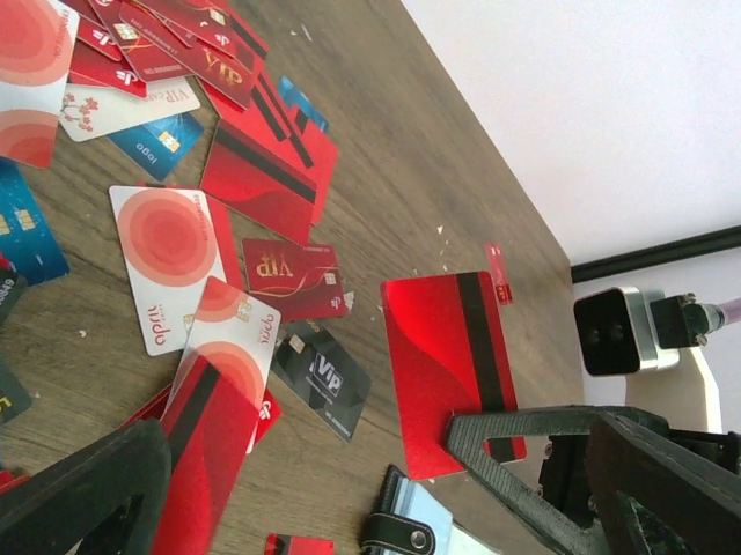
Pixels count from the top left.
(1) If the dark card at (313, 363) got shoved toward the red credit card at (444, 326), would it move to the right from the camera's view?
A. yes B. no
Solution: A
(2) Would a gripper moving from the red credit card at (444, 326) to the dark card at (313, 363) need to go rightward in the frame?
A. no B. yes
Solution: A
